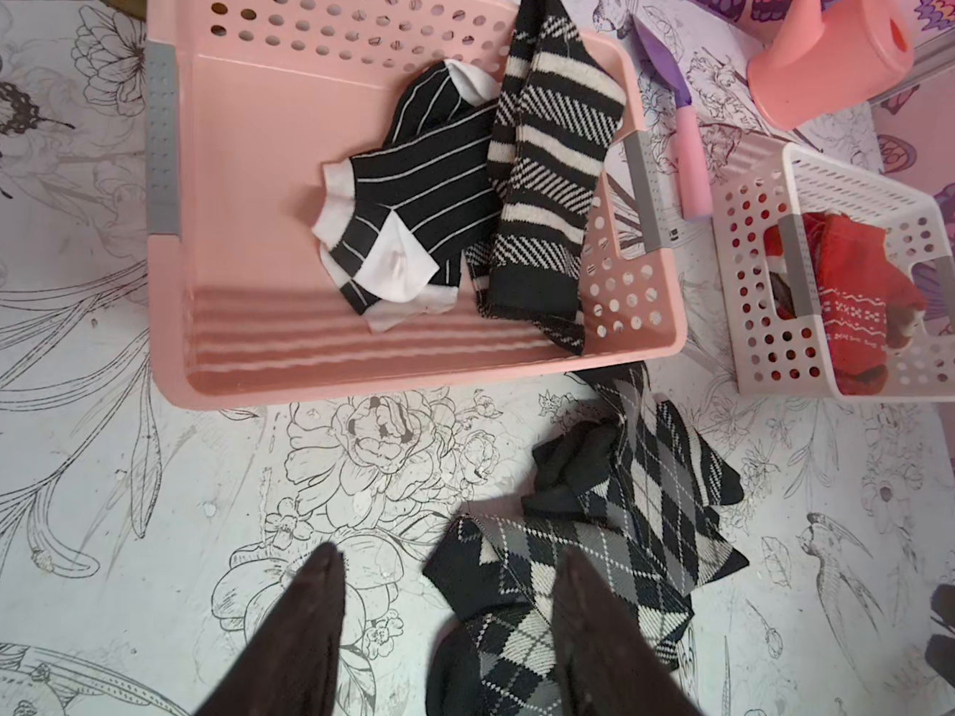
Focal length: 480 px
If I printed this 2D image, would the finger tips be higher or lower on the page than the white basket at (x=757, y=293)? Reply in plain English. In the 2D image, the finger tips appear lower than the white basket at (x=757, y=293).
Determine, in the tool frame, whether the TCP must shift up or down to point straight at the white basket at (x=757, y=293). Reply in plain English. To aim directly at the white basket at (x=757, y=293), the end effector must shift, in its own frame, down.
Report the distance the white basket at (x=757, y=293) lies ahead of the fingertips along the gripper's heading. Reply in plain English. The fingertips would draw even with the white basket at (x=757, y=293) after a forward move of 12.8 inches.
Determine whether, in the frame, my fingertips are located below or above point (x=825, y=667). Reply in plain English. In the frame, the fingertips are above point (x=825, y=667).
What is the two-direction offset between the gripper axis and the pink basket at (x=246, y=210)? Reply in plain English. Lining up the fingers on the pink basket at (x=246, y=210) means moving them 4.7 inches left and 0.1 inches up.
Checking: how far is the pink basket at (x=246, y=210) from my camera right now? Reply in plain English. The range from the camera to the pink basket at (x=246, y=210) is 11.1 inches.
